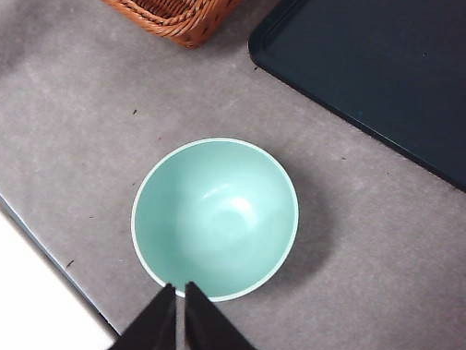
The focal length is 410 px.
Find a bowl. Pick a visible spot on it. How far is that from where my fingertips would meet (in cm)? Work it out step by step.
Where the fingertips would meet: at (181, 297), depth ~ 12.3 cm
Bowl: at (216, 217), depth ~ 34.1 cm
Forward = object depth - fingertip depth = 34.1 - 12.3 = 21.8 cm
Right of the fingertips ~ 3.0 cm
Down from the fingertips ~ -1.3 cm
Total distance = sqrt(forward**2 + right**2 + down**2) = sqrt(21.8**2 + 3.0**2 + (-1.3)**2) = 22.0 cm
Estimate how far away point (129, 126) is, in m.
0.404
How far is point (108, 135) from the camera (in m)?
0.407
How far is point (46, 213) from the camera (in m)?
0.396
